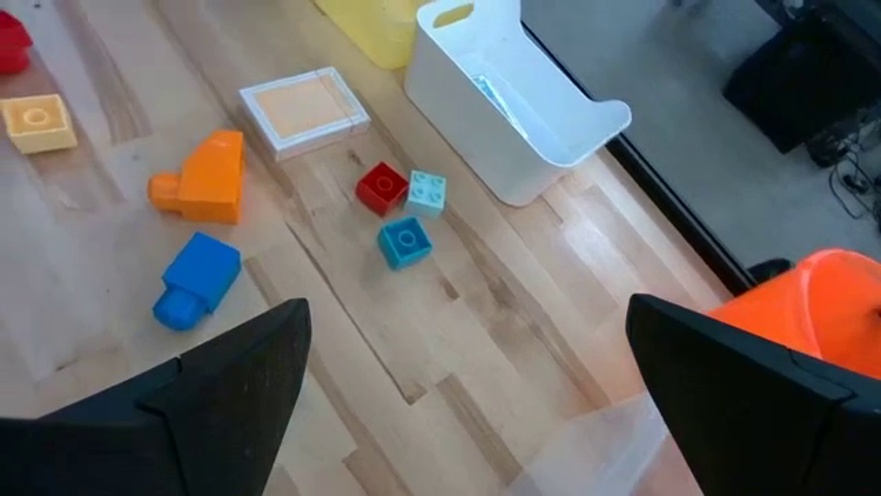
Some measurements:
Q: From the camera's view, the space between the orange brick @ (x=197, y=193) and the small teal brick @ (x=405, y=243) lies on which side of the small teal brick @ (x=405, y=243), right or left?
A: left
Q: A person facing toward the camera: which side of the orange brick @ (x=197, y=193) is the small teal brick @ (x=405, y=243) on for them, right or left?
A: left
